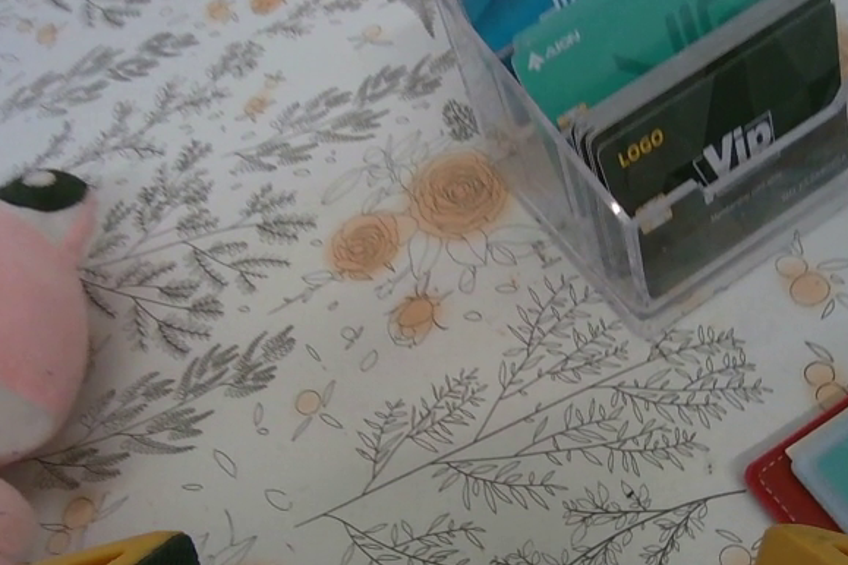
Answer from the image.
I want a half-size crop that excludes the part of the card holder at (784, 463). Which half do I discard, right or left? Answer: right
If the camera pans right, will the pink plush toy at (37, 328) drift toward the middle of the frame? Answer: no
